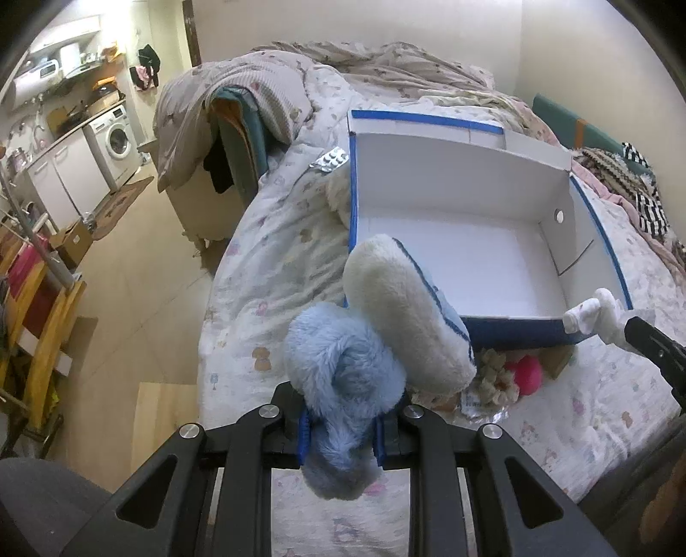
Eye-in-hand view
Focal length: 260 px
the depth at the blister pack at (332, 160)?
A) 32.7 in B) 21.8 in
B) 21.8 in
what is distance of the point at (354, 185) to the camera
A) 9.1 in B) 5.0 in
A) 9.1 in
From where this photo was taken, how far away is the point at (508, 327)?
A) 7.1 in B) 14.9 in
A) 7.1 in
